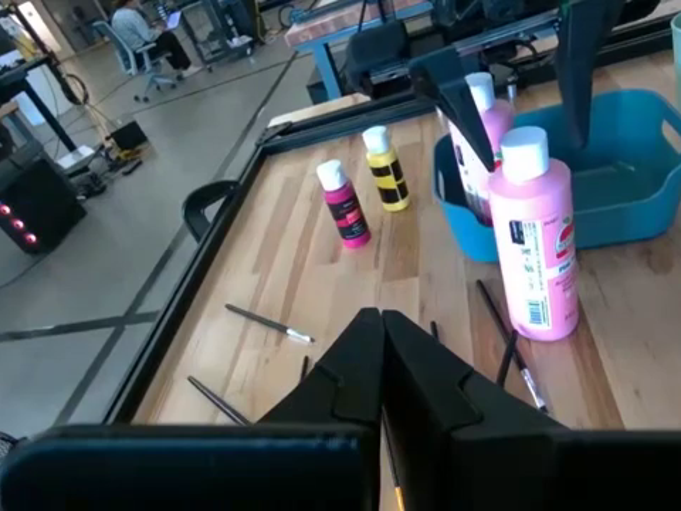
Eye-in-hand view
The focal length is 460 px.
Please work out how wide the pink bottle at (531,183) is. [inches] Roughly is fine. 2 in.
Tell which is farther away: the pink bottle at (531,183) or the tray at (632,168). The tray.
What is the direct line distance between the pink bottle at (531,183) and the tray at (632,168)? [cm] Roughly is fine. 25 cm.
